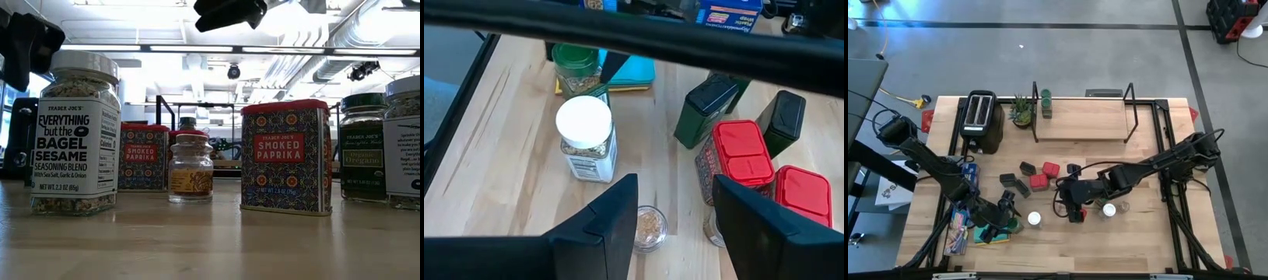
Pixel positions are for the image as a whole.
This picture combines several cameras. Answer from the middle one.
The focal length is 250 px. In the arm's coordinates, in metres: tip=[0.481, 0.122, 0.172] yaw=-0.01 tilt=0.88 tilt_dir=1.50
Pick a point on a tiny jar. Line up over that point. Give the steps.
Tiny jar: pixel (649, 228)
Where the gripper would land: (653, 233)
Offset right in the picture ≈ -0.004 m
Offset up in the picture ≈ 0.005 m
Picture right, in the arm's axes = (cos(yaw), sin(yaw)) = (cos(-0.01), sin(-0.01)) = (1.000, -0.010)
Picture up, in the arm's axes = (-sin(yaw), cos(yaw)) = (0.010, 1.000)
Move = offset right × picture right + offset up × picture up = -0.004 × (1.000, -0.010) + 0.005 × (0.010, 1.000) = (-0.004, 0.005) m
Target = tip + move = (0.481, 0.122) + (-0.004, 0.005) = (0.477, 0.127) m
Distance to move = √((-0.004)² + 0.005²) = 0.006 m
Lined up before the move (within 0.02 m)? 0.006 < 0.02, so yes
